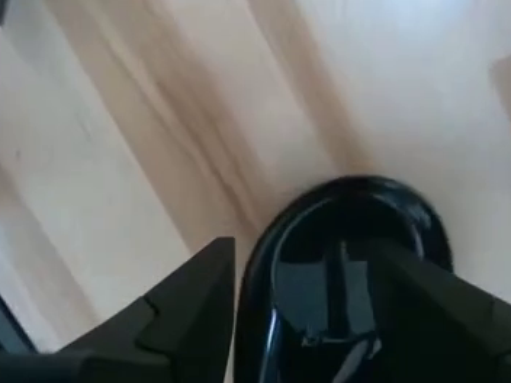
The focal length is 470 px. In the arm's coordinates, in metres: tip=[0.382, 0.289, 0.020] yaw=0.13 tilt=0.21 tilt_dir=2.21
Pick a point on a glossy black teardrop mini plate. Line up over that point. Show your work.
Glossy black teardrop mini plate: pixel (337, 274)
Going straight down, the gripper lands at: (304, 246)
Gap right in the image ~ 0.008 m
Gap up in the image ~ -0.007 m
Image right, in the arm's axes = (cos(yaw), sin(yaw)) = (cos(0.13), sin(0.13)) = (0.992, 0.130)
Image up, in the arm's axes = (-sin(yaw), cos(yaw)) = (-0.130, 0.992)
Move = gap right * image right + gap up * image up = 0.008 * (0.992, 0.130) + (-0.007) * (-0.130, 0.992) = (0.009, -0.006) m
New position = tip + move = (0.382, 0.289) + (0.009, -0.006) = (0.391, 0.283) m
Length of the move = sqrt(0.009**2 + (-0.006)**2) = 0.011 m
Lined up before the move (within 0.02 m)? 0.011 < 0.02, so yes
